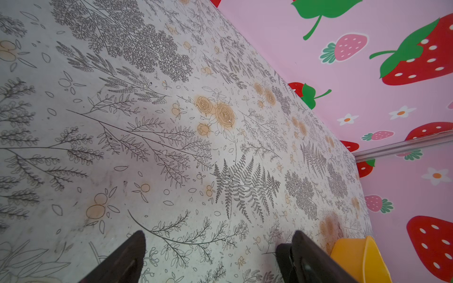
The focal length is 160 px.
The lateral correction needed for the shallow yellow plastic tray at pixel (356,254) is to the right.
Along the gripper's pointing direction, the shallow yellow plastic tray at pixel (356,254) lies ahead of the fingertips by 13cm.
